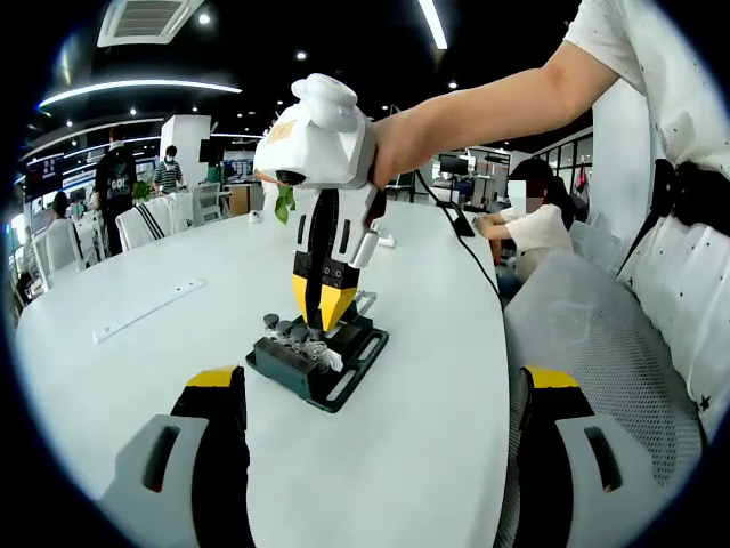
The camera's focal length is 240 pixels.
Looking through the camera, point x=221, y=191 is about 224.7 centimeters away.
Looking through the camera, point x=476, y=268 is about 53.0 centimeters away.
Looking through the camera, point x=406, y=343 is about 28.4 centimeters away.
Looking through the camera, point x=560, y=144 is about 278.2 centimeters away.
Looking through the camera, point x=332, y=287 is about 18.8 centimeters away.
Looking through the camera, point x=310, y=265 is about 19.4 centimeters away.
